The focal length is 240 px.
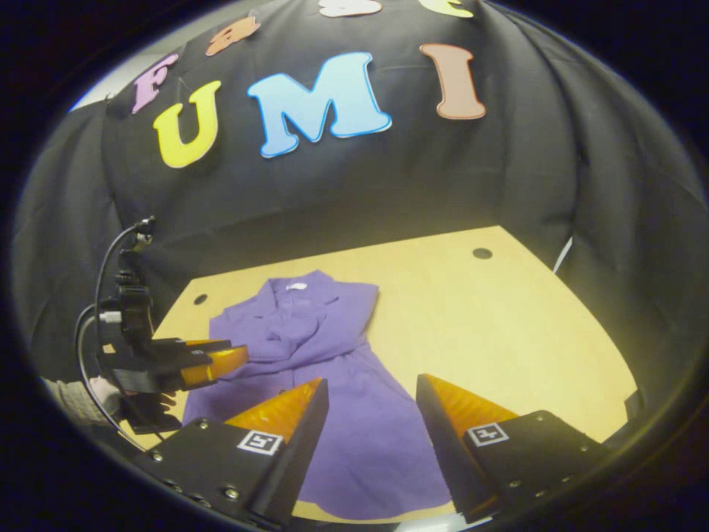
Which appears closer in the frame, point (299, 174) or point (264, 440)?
point (264, 440)

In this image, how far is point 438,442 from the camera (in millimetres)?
78

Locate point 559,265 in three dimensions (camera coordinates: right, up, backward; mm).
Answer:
(771, 9, -645)

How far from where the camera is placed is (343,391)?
31.8cm

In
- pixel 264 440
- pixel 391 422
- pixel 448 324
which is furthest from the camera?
pixel 448 324

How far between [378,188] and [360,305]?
1.261 feet

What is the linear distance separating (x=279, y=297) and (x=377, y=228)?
0.36m

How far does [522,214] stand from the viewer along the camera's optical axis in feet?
2.11

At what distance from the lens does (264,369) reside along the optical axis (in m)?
0.36

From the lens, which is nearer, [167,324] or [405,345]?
[405,345]

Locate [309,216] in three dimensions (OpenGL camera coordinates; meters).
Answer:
(-0.134, 0.167, -0.684)

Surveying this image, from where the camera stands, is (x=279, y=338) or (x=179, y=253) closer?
(x=279, y=338)

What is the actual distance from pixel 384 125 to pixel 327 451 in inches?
30.40

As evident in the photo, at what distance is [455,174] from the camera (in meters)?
0.62

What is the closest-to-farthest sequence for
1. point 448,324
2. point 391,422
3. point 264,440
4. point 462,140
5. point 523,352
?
point 264,440 < point 391,422 < point 523,352 < point 448,324 < point 462,140

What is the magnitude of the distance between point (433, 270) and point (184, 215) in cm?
86.6

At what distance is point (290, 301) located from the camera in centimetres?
56.4

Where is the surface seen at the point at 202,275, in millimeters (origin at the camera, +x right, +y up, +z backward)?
(-631, -42, -838)

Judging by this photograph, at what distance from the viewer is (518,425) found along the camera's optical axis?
5.6 cm

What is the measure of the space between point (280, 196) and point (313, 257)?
0.25 metres

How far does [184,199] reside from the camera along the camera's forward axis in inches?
25.75

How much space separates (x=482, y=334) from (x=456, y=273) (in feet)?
0.71

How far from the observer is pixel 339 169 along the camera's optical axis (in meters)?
0.60
